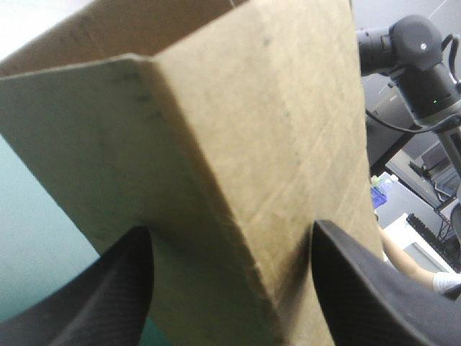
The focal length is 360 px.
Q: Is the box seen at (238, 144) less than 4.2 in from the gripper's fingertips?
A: yes
